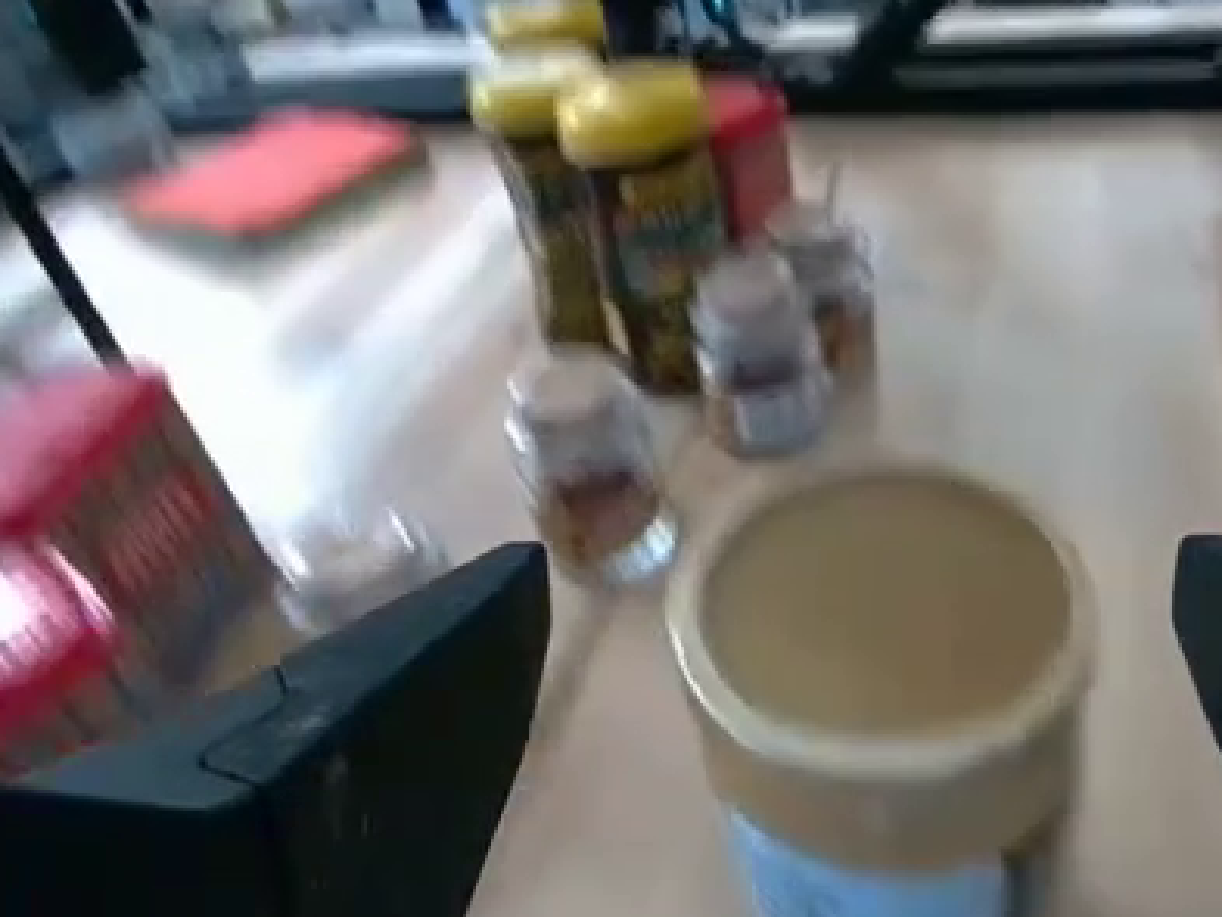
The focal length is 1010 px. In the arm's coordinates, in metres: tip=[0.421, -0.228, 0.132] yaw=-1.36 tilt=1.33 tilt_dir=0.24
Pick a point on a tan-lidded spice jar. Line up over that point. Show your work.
Tan-lidded spice jar: at (884, 635)
Going straight down, the gripper lands at: (864, 729)
Gap right in the image ≈ 0.004 m
Gap up in the image ≈ 0.015 m
Image right, in the arm's axes = (cos(yaw), sin(yaw)) = (cos(-1.36), sin(-1.36)) = (0.209, -0.978)
Image up, in the arm's axes = (-sin(yaw), cos(yaw)) = (0.978, 0.209)
Move = gap right × image right + gap up × image up = 0.004 × (0.209, -0.978) + 0.015 × (0.978, 0.209) = (0.016, -0.001) m
Target = tip + move = (0.421, -0.228) + (0.016, -0.001) = (0.437, -0.229) m
Distance to move = √(0.016² + (-0.001)²) = 0.016 m
Already lined up (within 0.02 m)? 0.016 < 0.02, so yes
